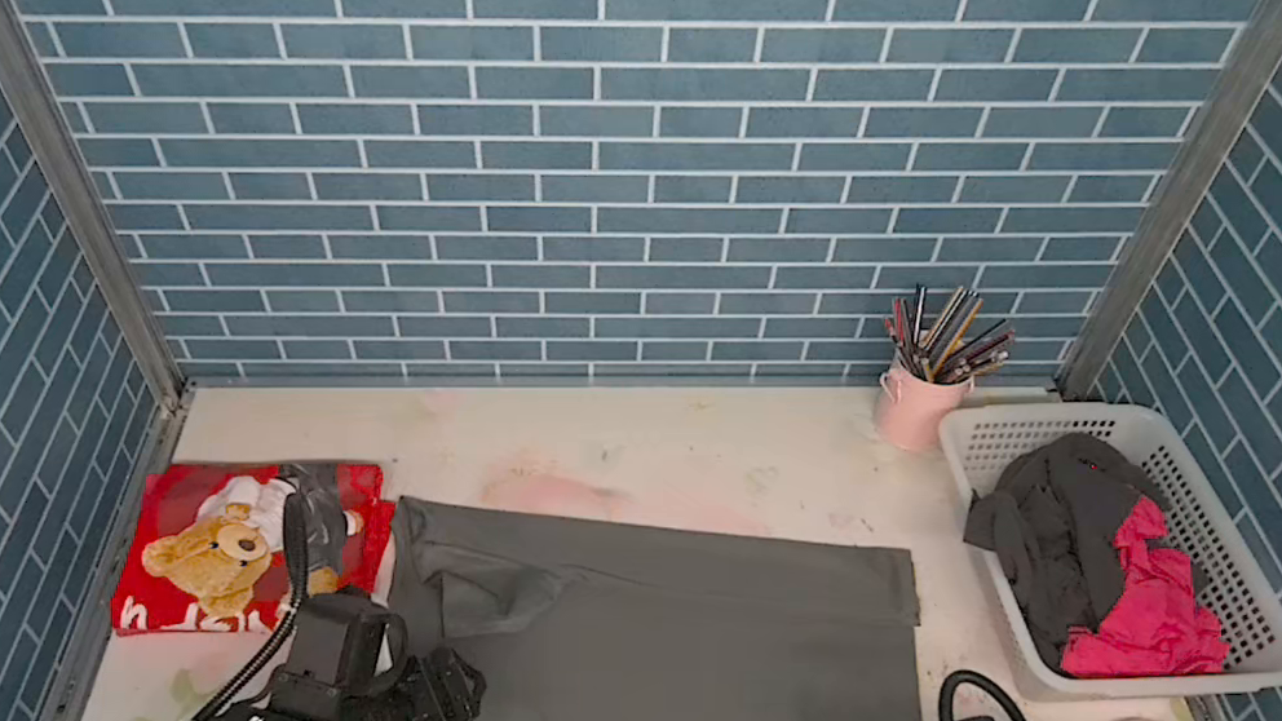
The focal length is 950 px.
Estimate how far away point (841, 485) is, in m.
1.146
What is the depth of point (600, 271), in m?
1.142
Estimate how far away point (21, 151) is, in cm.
95.9
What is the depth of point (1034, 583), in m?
0.933
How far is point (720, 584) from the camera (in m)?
1.036
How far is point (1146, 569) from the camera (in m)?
0.965
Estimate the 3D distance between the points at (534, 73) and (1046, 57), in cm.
50.7
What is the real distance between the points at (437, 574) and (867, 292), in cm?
62.0
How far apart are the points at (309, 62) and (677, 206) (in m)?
0.411
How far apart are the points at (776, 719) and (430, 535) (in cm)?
41.4
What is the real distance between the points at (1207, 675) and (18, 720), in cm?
115.5
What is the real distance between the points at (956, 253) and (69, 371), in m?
1.021
